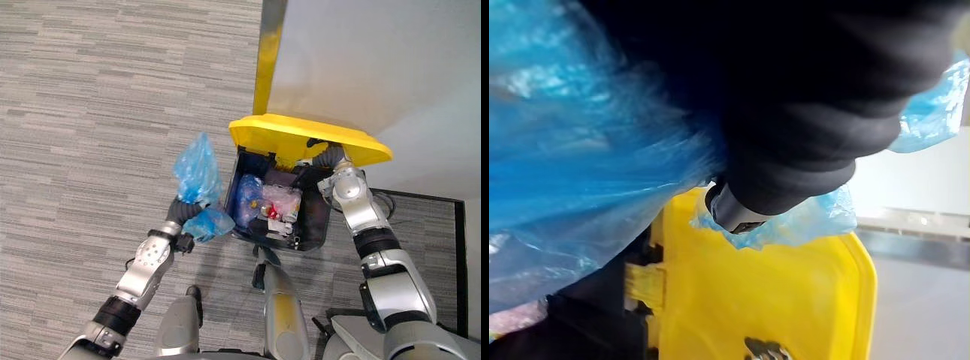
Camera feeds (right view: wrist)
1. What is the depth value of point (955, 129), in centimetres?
11.5 cm
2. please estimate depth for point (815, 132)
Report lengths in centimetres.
6.5 cm
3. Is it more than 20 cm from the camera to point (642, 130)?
No
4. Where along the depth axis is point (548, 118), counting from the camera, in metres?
0.080 m
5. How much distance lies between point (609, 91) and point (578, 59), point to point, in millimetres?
20 mm
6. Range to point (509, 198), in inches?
3.6 in
